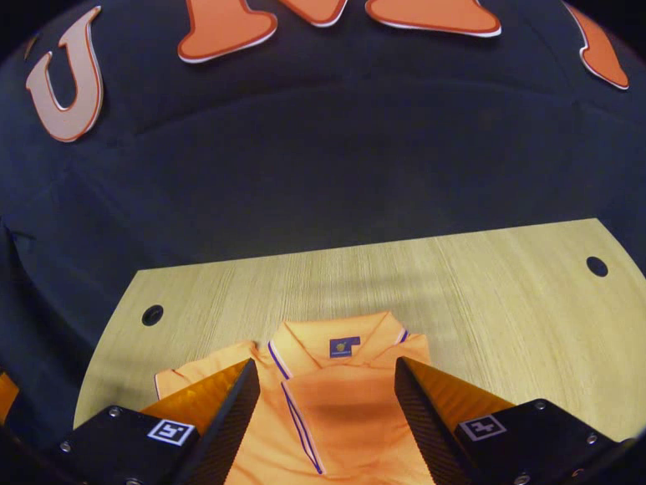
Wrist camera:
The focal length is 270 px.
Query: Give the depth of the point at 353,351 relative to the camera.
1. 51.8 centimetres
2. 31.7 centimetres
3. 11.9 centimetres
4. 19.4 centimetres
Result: 2
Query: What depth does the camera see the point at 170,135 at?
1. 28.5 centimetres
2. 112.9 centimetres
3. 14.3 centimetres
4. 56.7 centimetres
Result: 1
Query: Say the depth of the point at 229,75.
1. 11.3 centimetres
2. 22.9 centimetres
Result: 2
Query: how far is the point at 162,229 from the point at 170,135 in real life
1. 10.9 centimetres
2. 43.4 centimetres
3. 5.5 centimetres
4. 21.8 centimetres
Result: 4
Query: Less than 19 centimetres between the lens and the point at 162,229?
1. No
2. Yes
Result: 1
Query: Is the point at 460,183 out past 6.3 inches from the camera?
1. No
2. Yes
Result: 2
